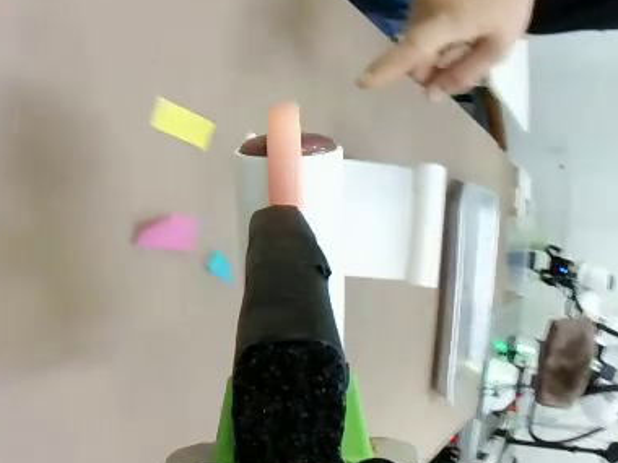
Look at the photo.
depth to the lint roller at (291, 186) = 19.4 centimeters.
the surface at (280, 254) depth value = 14.1 centimeters.
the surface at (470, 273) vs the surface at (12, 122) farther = The surface at (470, 273).
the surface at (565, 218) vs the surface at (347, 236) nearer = The surface at (347, 236).
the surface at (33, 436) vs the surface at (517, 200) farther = The surface at (517, 200).
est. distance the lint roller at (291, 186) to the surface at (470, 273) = 92.9 centimeters.
